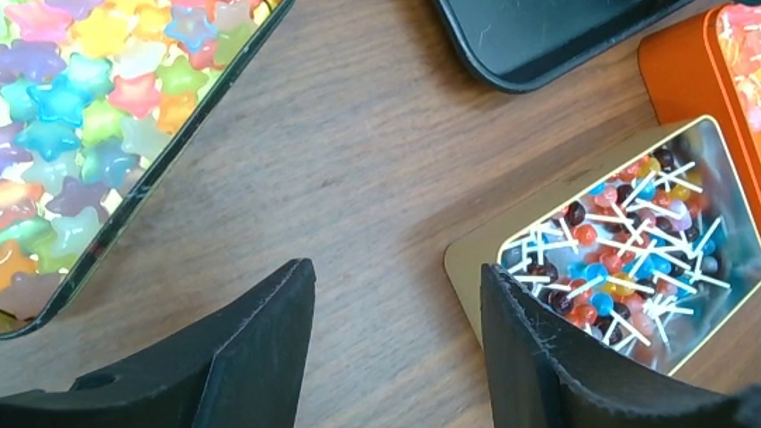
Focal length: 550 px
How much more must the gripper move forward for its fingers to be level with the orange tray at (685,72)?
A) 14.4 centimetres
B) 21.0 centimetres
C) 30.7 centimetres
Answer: B
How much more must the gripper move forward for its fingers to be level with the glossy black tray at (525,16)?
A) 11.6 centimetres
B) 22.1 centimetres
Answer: B
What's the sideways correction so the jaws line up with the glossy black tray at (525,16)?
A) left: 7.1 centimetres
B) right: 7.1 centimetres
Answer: B
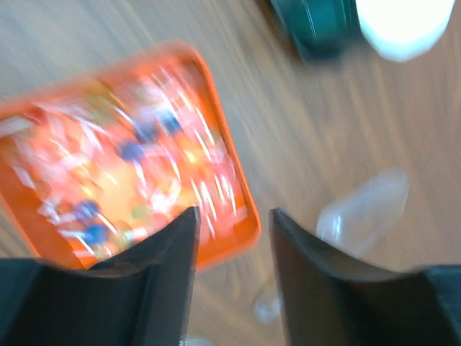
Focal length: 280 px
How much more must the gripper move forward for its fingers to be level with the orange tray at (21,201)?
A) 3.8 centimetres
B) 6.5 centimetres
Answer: B
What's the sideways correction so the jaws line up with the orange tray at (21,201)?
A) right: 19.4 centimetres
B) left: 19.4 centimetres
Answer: B
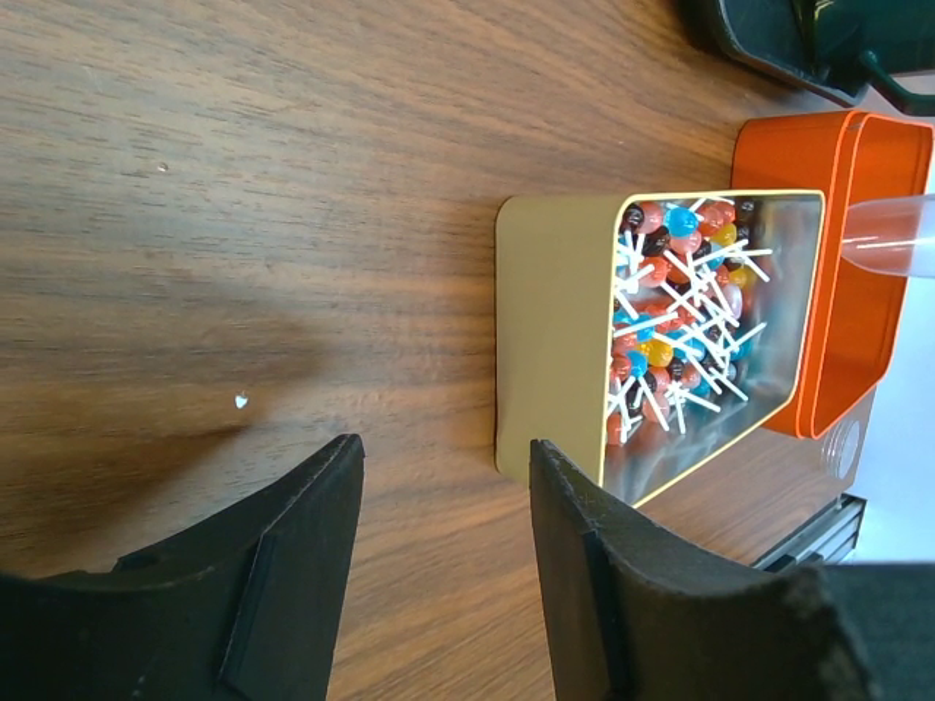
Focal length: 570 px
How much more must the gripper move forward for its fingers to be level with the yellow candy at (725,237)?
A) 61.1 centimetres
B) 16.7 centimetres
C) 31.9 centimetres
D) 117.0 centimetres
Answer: B
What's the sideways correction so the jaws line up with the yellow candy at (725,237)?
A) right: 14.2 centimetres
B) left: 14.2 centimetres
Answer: A
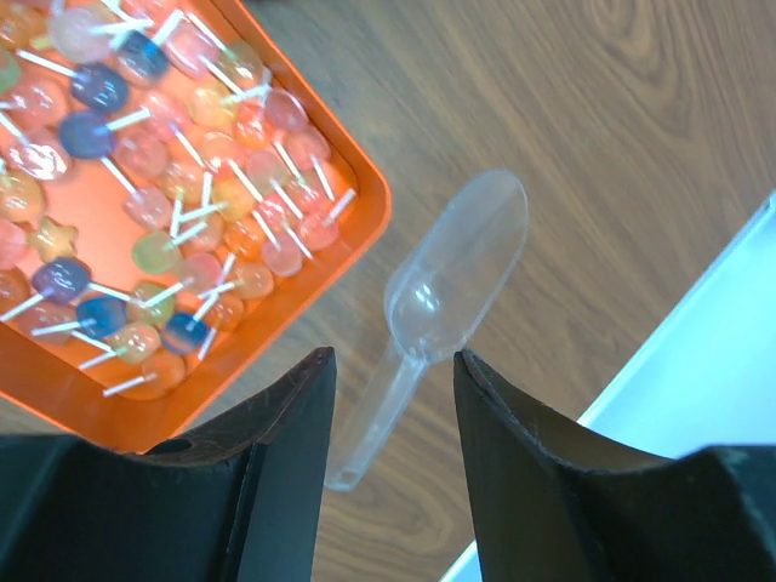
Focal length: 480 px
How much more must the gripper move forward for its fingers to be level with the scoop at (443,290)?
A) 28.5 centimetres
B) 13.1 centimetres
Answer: B
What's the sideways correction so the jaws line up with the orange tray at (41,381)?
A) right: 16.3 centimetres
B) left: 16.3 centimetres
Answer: B
